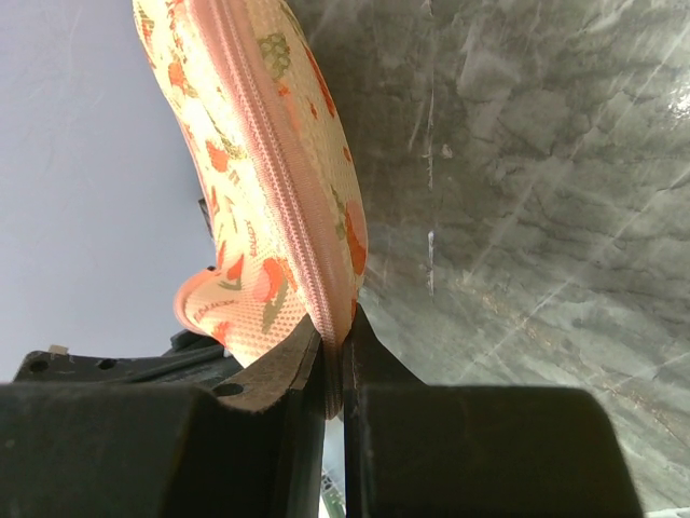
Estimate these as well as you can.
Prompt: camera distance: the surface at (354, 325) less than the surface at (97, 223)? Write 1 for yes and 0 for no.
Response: 1

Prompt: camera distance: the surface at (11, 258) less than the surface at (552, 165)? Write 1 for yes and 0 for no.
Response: 0

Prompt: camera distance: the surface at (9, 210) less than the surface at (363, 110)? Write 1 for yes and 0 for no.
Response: 0

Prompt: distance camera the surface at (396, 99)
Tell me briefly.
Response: 17.5 centimetres, roughly.

